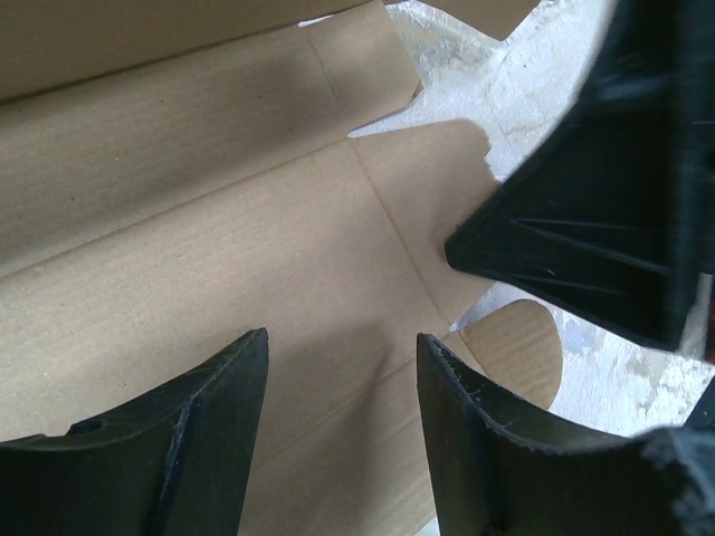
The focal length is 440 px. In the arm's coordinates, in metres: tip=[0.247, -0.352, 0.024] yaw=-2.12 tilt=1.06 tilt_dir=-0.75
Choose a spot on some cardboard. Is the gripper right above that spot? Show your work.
Cardboard: at (56, 45)
Spot straight below the gripper: (330, 344)
Gap right in the picture ≈ -0.090 m
Gap up in the picture ≈ 0.086 m
Picture right, in the arm's axes = (cos(yaw), sin(yaw)) = (cos(-2.12), sin(-2.12)) = (-0.522, -0.853)
Picture up, in the arm's axes = (-sin(yaw), cos(yaw)) = (0.853, -0.522)
Move = gap right × picture right + gap up × picture up = -0.090 × (-0.522, -0.853) + 0.086 × (0.853, -0.522) = (0.120, 0.032) m
Target = tip + move = (0.247, -0.352) + (0.120, 0.032) = (0.367, -0.320) m
Distance to move = √(0.120² + 0.032²) = 0.124 m
Lined up (within 0.02 m)? 0.124 ≥ 0.02, so no
